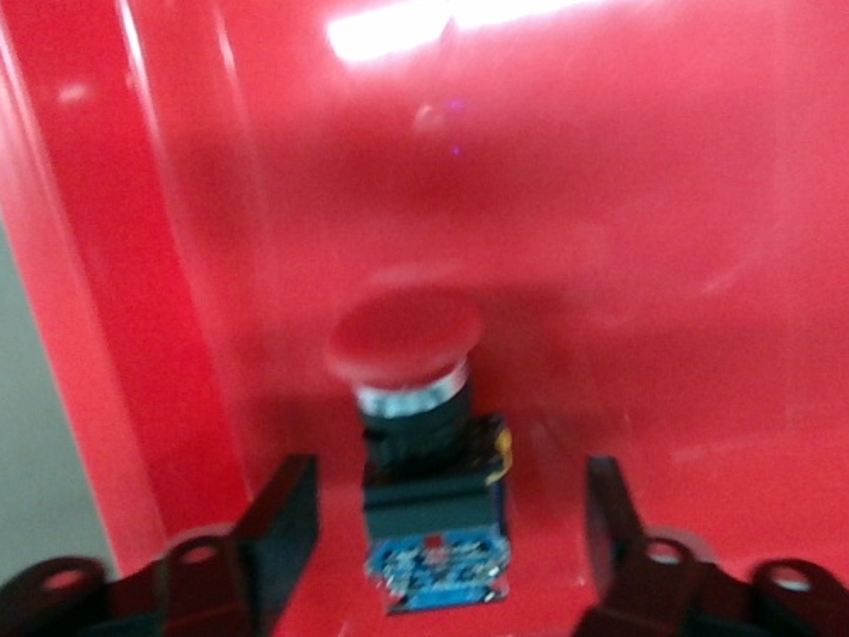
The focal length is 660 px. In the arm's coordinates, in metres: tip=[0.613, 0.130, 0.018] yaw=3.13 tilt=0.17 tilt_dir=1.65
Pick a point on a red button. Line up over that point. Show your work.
Red button: pixel (422, 459)
Going straight down, the gripper lands at: (450, 485)
Offset right in the picture: about -0.006 m
Offset up in the picture: about 0.013 m
Picture right, in the arm's axes = (cos(yaw), sin(yaw)) = (cos(3.13), sin(3.13)) = (-1.000, 0.012)
Picture up, in the arm's axes = (-sin(yaw), cos(yaw)) = (-0.012, -1.000)
Move = offset right * picture right + offset up * picture up = -0.006 * (-1.000, 0.012) + 0.013 * (-0.012, -1.000) = (0.006, -0.013) m
New position = tip + move = (0.613, 0.130) + (0.006, -0.013) = (0.619, 0.117) m
Distance to move = sqrt(0.006^2 + (-0.013)^2) = 0.014 m
Lined up already (within 0.02 m)? 0.014 < 0.02, so yes
